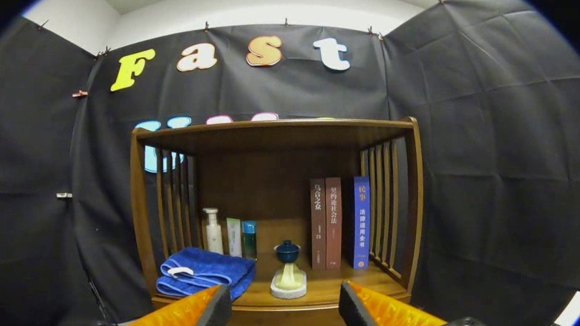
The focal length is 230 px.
Operator: In this picture, how far from the camera is the folded blue towel @ [204, 271], in cm? Format: JSON
Robot: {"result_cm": 40.6}
Operator: For the log: distance between the wooden cabinet @ [281, 229] and the folded blue towel @ [204, 271], in cm? Format: JSON
Robot: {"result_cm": 33.9}
Operator: Where along the depth axis is the countertop @ [323, 289], counting from the camera, in cm? Format: JSON
Robot: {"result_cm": 41.9}
Operator: Depth check: is the wooden cabinet @ [281, 229] in front of the small blue-topped ornament @ [288, 274] from the camera's point of view? Format: JSON
Robot: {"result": false}
Operator: How far is the spot at pixel [361, 47] from me, looking through this camera, in cm? Format: JSON
Robot: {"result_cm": 127.8}
Operator: Tell me the distance between the camera and the spot at pixel [89, 230]. (in cm) Format: JSON
Robot: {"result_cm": 89.8}
